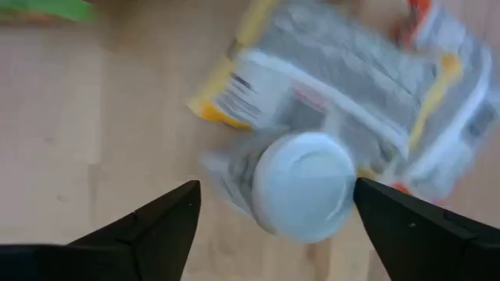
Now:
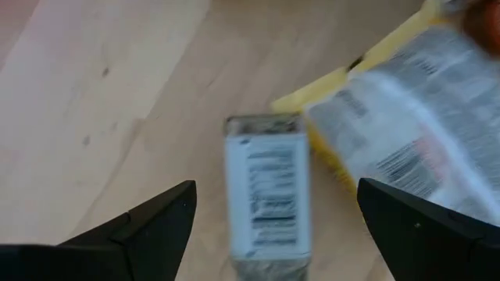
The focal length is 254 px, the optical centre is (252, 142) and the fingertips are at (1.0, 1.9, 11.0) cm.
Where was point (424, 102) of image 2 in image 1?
[287, 60]
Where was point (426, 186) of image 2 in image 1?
[316, 120]
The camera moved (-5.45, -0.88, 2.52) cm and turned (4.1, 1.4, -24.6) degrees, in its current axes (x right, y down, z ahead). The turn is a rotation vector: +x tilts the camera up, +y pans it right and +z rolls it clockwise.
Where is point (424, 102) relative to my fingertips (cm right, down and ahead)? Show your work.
In image 1: (287, 60)
Lens distortion: small
Corrected for the turn = (287, 60) rotated by (-4.1, -1.4, 24.6) degrees = (307, 99)
Parallax in x = 307 - 424 = -117 px
Pixels from centre = 307 - 252 = 55 px
Depth = (focal length × move right - pixels from centre × move ahead) / parallax = (254 × (-5.45) - 55 × 2.52) / (-117) = (-1384.3 - 138.6) / (-117) = -1522.9 / (-117) = 13.0 cm
Right of the camera ≈ 9.0 cm
Down from the camera ≈ -2.1 cm
From the fingertips = (right, down, depth) - fingertips = (9.0, -2.1, 13.0) - (1.0, 1.9, 11.0) = (8.0, -4.0, 2.0) cm
Between the fingers? no
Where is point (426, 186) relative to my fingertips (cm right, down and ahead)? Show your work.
In image 1: (316, 120)
Lens distortion: small
Corrected for the turn = (316, 120) rotated by (-4.1, -1.4, 24.6) degrees = (309, 165)
Parallax in x = 309 - 426 = -117 px
Pixels from centre = 309 - 252 = 57 px
Depth = (focal length × move right - pixels from centre × move ahead) / parallax = (254 × (-5.45) - 57 × 2.52) / (-117) = (-1384.3 - 143.64) / (-117) = -1527.94 / (-117) = 13.1 cm
Right of the camera = (x - centre x) × depth / focal length = (426 - 252) × 13.1 / 254 = 9.0 cm
Down from the camera = (y - centre y) × depth / focal length = (186 - 142) × 13.1 / 254 = 2.3 cm
From the fingertips = (right, down, depth) - fingertips = (9.0, 2.3, 13.1) - (1.0, 1.9, 11.0) = (8.0, 0.4, 2.1) cm
Between the fingers? no
